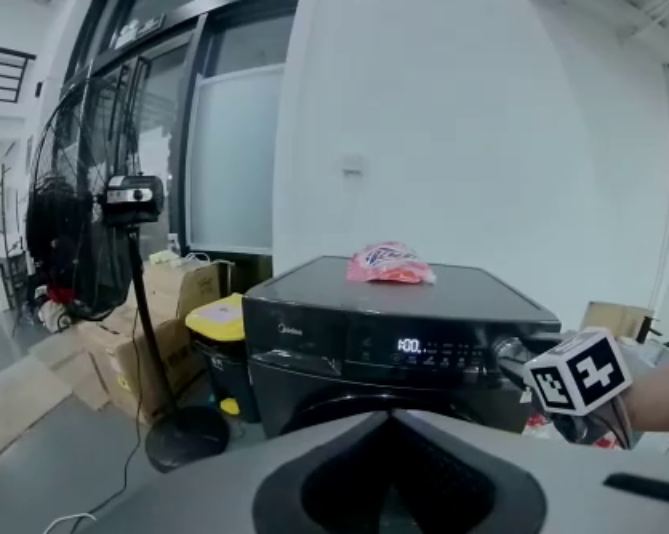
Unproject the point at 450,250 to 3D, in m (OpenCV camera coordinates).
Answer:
(0.526, -0.084, 1.022)

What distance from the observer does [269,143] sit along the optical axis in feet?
4.801

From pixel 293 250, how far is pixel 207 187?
98.2 centimetres

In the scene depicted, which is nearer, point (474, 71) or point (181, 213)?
point (474, 71)

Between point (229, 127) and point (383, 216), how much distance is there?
1.275m

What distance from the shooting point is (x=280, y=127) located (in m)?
1.089

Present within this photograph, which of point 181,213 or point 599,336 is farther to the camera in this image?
point 181,213

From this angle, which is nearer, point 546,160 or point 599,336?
point 599,336

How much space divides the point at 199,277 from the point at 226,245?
0.419m

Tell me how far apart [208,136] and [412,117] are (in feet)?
4.612

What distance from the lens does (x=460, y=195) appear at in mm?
966

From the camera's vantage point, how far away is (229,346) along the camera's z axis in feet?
3.125

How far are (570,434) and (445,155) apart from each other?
107.5 cm

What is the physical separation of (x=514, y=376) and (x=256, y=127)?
1781mm

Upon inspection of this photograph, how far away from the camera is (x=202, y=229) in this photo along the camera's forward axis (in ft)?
5.687

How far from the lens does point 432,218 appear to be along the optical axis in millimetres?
1017

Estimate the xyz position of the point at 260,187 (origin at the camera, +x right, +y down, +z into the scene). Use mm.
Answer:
(-481, -505, 1536)

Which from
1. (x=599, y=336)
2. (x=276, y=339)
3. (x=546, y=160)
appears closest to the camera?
(x=599, y=336)

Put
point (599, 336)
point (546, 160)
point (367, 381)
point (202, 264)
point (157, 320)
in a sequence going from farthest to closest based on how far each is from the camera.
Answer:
point (202, 264) → point (157, 320) → point (546, 160) → point (367, 381) → point (599, 336)

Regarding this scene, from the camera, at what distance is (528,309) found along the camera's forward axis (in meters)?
0.362

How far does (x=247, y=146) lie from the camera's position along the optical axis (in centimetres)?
151.4

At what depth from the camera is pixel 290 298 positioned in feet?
1.414

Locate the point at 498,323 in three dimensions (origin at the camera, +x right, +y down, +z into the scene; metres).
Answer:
(0.260, 0.089, 0.323)
